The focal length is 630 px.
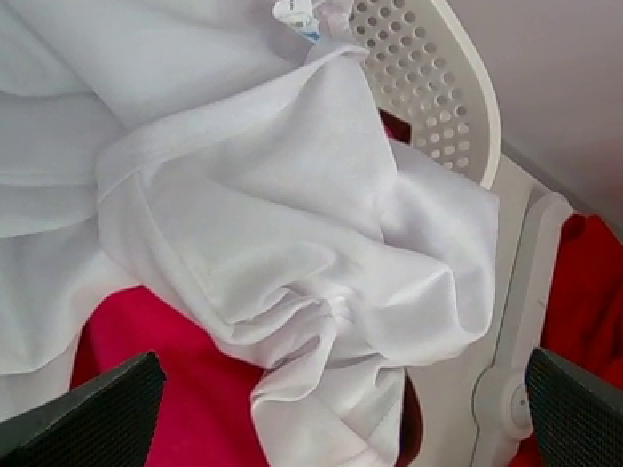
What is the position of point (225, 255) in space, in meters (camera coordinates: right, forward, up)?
(-0.031, 0.229, -0.008)

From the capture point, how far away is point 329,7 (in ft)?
1.10

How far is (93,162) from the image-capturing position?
0.796ft

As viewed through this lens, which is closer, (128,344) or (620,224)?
(128,344)

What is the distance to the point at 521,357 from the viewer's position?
504mm

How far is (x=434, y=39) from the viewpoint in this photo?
41.6 cm

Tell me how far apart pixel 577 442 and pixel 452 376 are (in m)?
0.39

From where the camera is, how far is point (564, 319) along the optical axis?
1.761ft

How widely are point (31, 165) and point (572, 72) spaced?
0.37 meters

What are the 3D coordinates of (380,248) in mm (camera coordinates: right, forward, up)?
(28, 249, -6)

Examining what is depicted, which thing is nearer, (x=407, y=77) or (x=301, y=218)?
(x=301, y=218)

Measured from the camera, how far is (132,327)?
28.4cm

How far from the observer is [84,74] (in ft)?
0.79

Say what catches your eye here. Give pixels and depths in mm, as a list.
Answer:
- white garment (152, 141): 224 mm

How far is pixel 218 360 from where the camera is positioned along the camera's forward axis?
0.30 m

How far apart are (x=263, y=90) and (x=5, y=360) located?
0.14 m

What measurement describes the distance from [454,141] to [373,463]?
0.24 m

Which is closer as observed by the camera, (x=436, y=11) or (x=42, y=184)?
(x=42, y=184)
